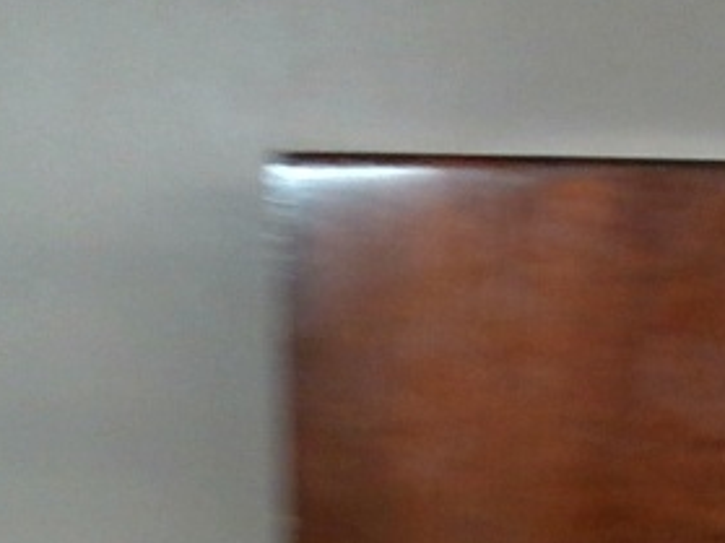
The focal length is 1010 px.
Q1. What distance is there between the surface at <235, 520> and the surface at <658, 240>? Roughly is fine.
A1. 35 centimeters

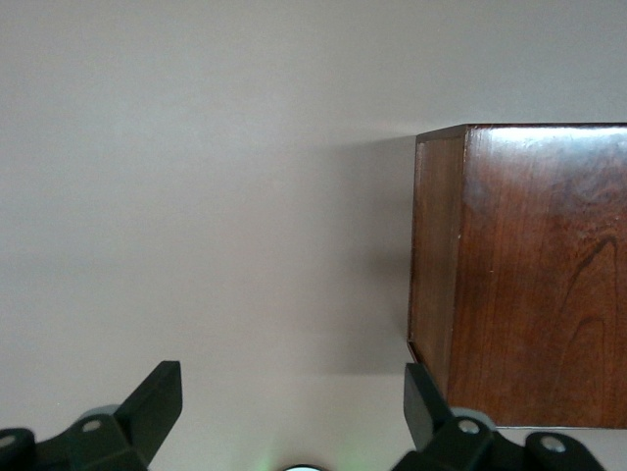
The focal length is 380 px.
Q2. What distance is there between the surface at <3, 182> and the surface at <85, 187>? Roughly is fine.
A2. 13 centimeters

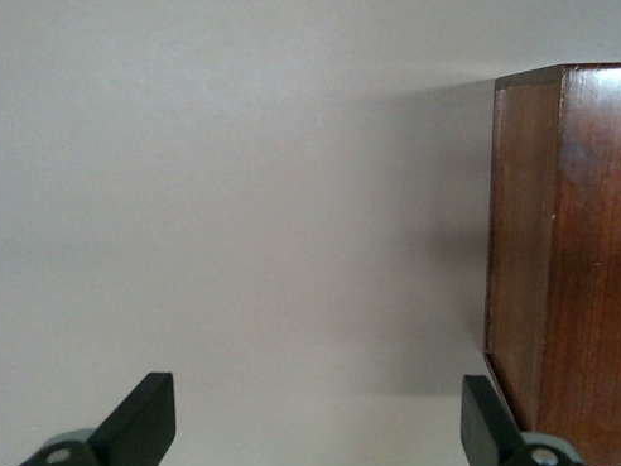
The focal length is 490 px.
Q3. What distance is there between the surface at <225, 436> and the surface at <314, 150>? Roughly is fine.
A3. 42 centimeters

